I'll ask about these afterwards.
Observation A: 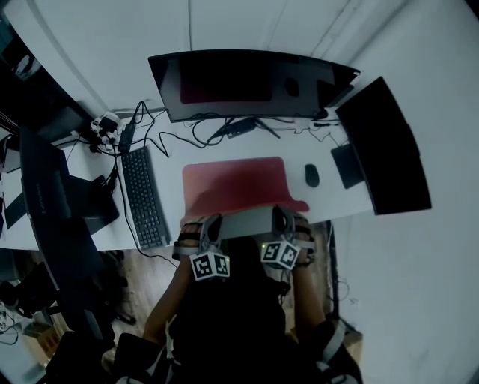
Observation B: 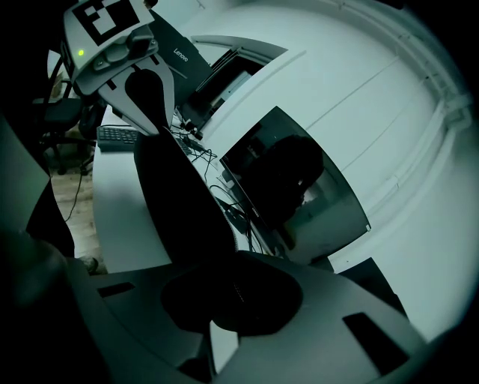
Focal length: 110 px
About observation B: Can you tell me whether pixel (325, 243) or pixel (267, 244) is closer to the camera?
Pixel (325, 243)
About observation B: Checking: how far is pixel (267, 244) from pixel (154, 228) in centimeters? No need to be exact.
51cm
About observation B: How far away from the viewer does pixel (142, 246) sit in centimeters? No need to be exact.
18cm
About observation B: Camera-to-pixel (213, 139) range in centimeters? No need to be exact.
80cm
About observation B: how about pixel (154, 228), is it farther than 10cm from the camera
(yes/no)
Yes
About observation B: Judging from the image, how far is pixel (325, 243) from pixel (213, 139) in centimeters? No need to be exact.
91cm
